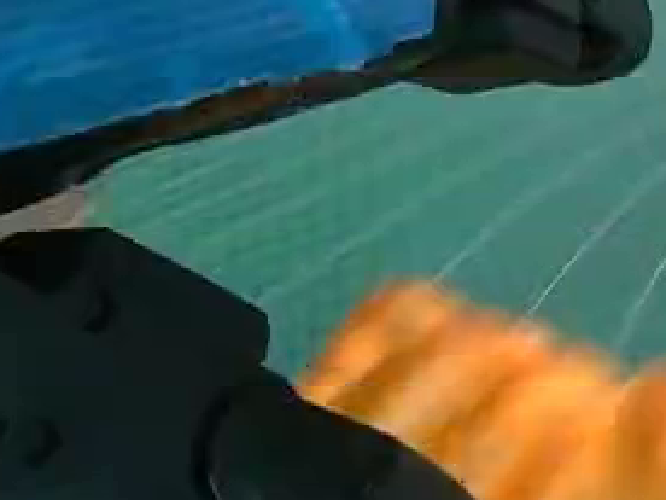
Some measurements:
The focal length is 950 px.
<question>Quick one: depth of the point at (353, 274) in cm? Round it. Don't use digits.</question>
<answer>twenty-nine centimetres</answer>
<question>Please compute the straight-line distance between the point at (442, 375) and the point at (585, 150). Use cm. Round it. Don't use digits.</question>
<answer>twelve centimetres</answer>
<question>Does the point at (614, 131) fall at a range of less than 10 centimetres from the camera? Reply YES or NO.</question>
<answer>NO</answer>
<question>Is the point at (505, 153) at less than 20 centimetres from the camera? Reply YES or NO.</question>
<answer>NO</answer>
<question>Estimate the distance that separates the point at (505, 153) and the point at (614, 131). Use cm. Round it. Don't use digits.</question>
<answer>three centimetres</answer>
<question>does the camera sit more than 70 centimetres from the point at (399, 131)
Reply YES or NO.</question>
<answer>NO</answer>
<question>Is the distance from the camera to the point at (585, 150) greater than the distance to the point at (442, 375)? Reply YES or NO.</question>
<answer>YES</answer>
